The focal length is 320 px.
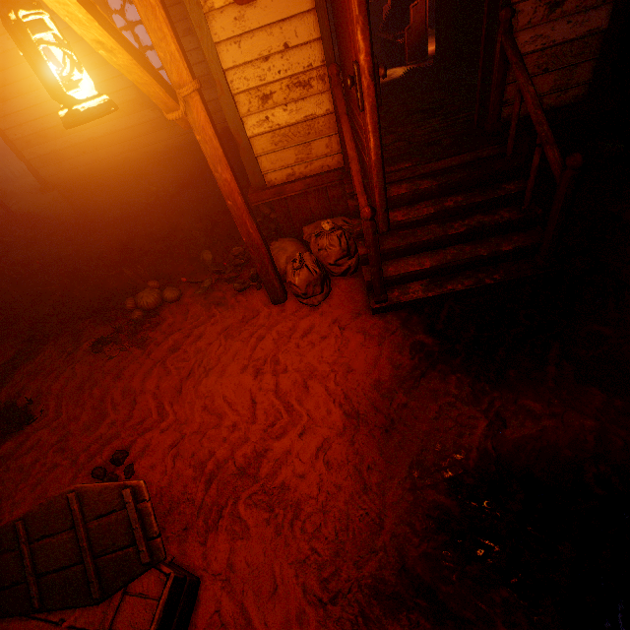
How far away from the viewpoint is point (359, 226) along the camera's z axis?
350 centimetres

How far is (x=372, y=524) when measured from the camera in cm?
208

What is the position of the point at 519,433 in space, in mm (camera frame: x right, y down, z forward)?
(1451, 843, 2238)

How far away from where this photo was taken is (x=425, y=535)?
198 cm

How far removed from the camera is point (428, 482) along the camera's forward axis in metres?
2.18

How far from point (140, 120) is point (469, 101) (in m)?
6.63

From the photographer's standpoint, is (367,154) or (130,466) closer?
(367,154)

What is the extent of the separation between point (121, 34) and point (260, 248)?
185 centimetres

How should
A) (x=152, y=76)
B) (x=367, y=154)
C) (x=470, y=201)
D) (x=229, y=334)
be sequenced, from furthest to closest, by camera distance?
(x=229, y=334), (x=470, y=201), (x=367, y=154), (x=152, y=76)

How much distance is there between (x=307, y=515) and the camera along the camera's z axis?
7.22ft

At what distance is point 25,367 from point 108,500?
140 inches

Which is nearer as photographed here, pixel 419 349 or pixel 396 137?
pixel 419 349

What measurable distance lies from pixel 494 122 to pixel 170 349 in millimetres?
4531

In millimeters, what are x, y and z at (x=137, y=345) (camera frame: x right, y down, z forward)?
(-2204, 373, 3908)

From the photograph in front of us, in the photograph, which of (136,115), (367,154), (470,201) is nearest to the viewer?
(367,154)

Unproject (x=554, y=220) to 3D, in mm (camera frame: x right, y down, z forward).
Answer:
(2087, -827, 2742)

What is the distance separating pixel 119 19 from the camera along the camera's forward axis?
12391 millimetres

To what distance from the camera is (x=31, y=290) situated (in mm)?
5773

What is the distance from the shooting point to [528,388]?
2459 millimetres

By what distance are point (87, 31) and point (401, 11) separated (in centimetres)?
938

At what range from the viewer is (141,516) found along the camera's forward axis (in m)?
1.91

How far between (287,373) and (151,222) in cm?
545

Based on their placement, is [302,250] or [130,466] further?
[302,250]
